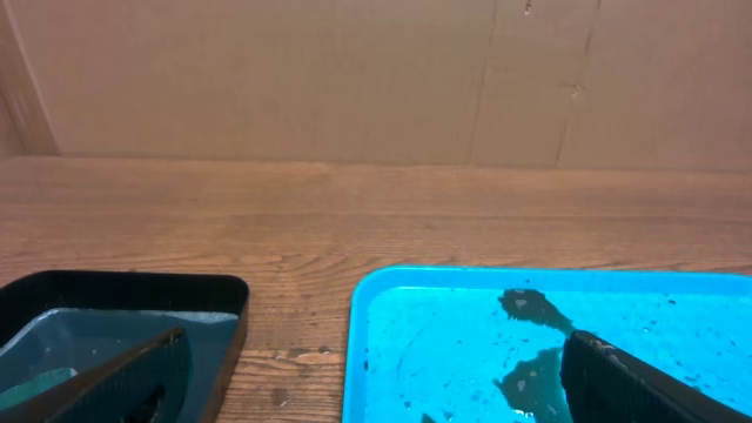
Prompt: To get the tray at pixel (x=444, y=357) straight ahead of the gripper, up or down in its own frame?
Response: down

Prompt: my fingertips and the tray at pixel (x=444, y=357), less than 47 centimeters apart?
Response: yep

